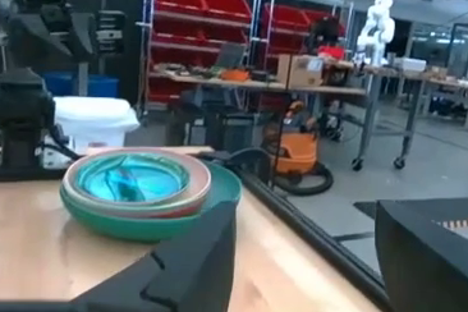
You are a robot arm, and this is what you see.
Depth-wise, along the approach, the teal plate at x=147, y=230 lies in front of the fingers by 32.7 cm.
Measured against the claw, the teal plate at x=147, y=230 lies left.
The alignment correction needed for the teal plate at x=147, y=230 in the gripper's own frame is 14.9 cm left and 21.0 cm down.
